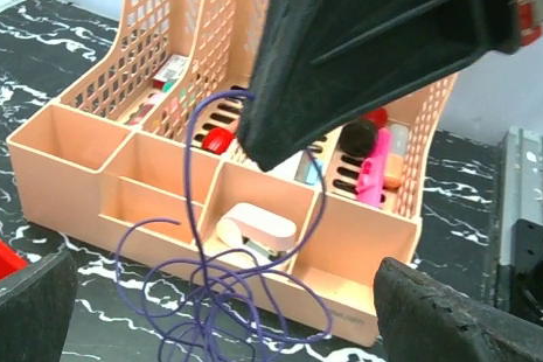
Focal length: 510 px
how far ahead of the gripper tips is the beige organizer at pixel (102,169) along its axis 189 millimetres
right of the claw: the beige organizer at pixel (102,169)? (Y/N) N
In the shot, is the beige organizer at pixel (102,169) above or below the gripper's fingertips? above
